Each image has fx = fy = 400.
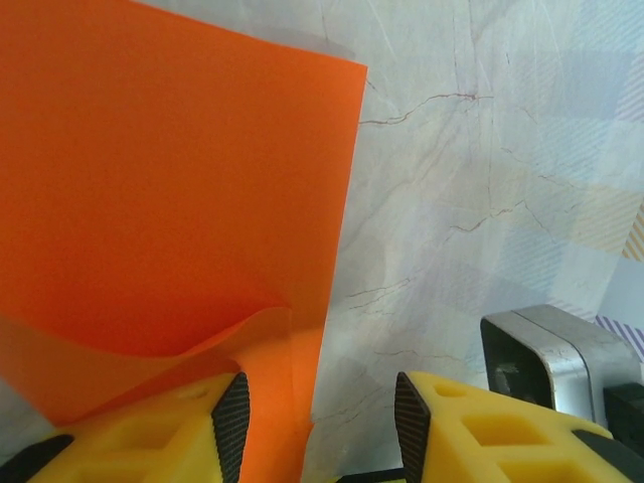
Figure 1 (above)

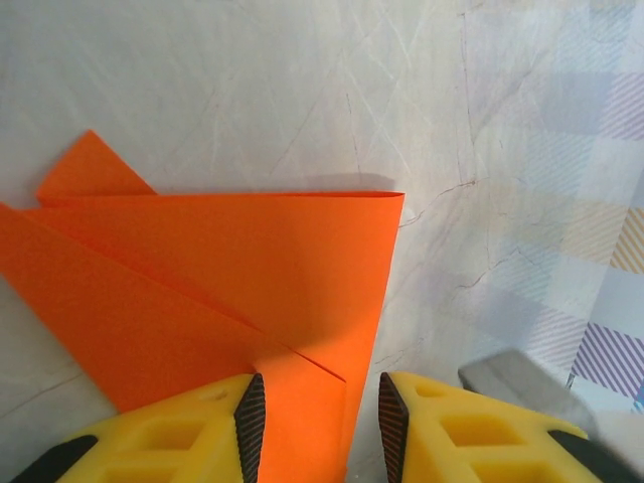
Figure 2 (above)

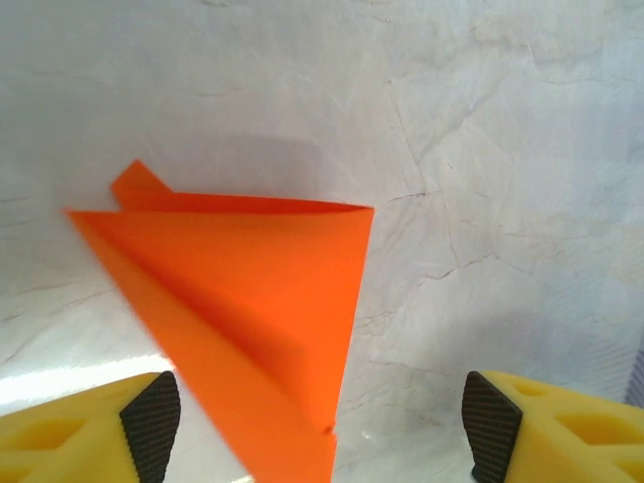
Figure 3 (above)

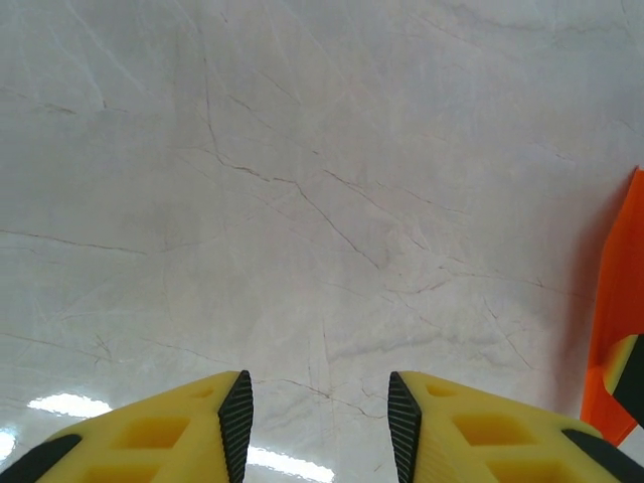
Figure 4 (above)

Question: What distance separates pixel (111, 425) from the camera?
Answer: 0.066 m.

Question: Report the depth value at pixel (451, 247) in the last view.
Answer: 0.214 m.

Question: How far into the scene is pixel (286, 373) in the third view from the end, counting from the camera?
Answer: 0.098 m.

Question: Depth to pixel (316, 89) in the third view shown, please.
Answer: 0.151 m.

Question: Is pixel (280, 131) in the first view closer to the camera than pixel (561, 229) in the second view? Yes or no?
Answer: Yes.

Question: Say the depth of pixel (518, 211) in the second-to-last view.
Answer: 0.258 m.

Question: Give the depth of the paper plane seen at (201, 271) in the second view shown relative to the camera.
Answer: 0.073 m.

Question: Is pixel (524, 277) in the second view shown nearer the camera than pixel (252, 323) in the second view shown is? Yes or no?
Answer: No.

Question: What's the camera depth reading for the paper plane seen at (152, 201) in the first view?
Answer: 0.066 m.

